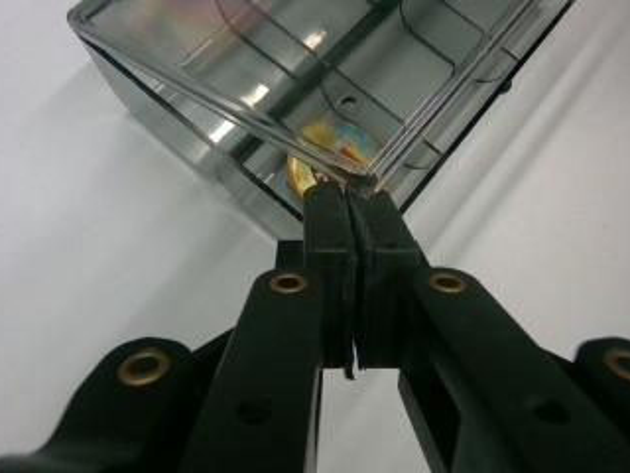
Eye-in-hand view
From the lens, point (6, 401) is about 15 cm away.
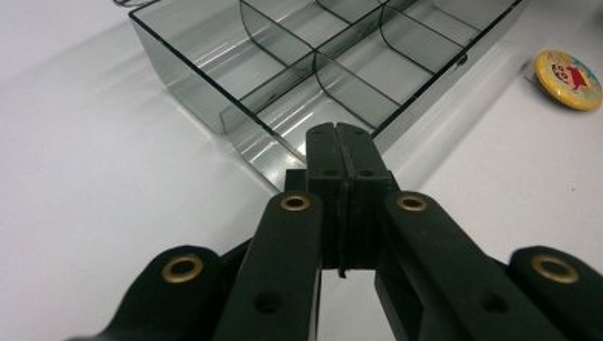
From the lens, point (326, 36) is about 21 cm away.
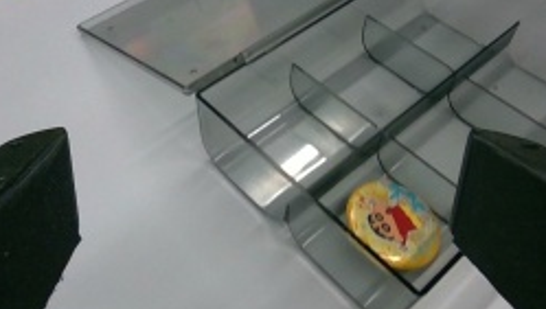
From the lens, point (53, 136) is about 9 cm away.
